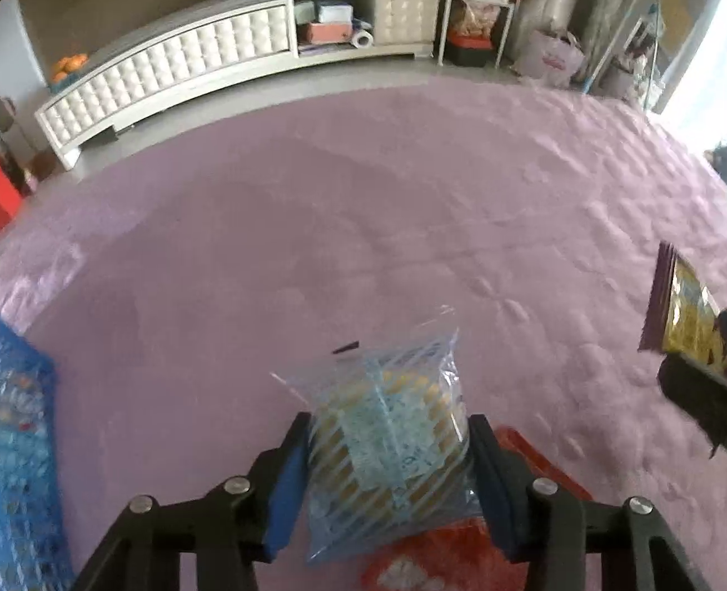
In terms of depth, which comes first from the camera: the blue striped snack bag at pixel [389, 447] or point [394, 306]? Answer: the blue striped snack bag at pixel [389, 447]
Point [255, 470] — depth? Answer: 78 mm
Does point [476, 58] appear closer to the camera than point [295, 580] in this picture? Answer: nope
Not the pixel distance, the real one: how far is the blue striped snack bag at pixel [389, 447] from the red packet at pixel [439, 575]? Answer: 68 mm
